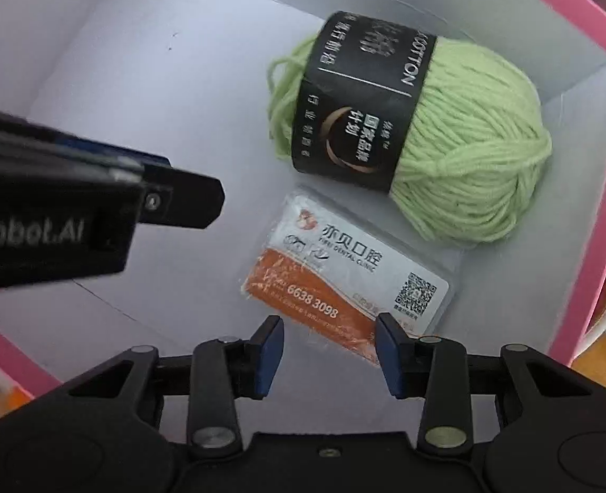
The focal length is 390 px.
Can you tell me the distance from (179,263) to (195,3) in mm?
167

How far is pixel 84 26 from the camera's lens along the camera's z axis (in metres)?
0.213

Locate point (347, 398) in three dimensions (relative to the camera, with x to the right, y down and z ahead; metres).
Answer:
(0.022, 0.080, 0.196)

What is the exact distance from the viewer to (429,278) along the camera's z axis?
196mm

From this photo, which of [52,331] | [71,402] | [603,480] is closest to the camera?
[603,480]

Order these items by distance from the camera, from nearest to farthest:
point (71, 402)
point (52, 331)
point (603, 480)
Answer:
1. point (603, 480)
2. point (71, 402)
3. point (52, 331)

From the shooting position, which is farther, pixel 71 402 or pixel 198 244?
pixel 198 244

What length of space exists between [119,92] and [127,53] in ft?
0.095

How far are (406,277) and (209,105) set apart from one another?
0.143 meters

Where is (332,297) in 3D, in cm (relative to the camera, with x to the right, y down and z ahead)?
(1.5, 2.6, 19.6)

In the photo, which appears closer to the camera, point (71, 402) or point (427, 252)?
point (71, 402)

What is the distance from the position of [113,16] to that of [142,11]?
0.022m

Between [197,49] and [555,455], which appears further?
[197,49]

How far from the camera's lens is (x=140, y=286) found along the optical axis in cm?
20.0

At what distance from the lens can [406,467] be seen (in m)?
0.050

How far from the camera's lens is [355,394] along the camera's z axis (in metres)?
0.196

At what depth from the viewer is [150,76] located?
0.211 metres

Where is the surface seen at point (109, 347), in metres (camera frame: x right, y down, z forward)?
(-0.109, 0.057, 0.197)

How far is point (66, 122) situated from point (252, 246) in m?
0.147

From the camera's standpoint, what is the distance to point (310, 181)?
20.4 cm

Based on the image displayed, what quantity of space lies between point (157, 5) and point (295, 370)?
9.64 inches

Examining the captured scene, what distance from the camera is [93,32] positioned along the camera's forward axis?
8.41 inches

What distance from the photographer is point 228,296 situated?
0.656 ft
